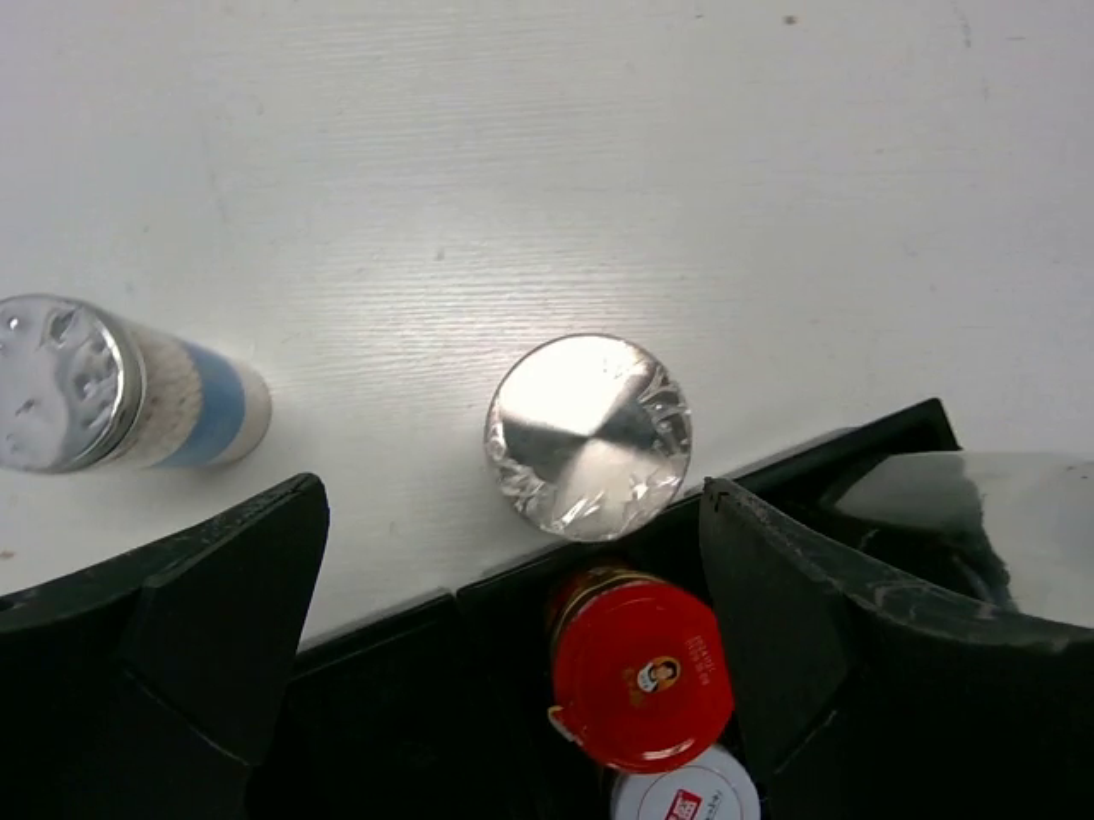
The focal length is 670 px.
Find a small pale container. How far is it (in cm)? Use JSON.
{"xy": [99, 392], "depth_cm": 21.2}
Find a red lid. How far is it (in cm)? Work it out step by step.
Location: (643, 699)
Edge pixels: (641, 583), (641, 773)
Apparent span = 773 - 583 = 190 px
Actual span ≈ 6.4 cm
Distance from the camera = focal length * actual span / apparent span = 670 * 6.4 / 190 = 22.6 cm
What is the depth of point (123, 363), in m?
0.215
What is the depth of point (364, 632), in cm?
28.3
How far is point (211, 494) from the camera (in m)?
0.356
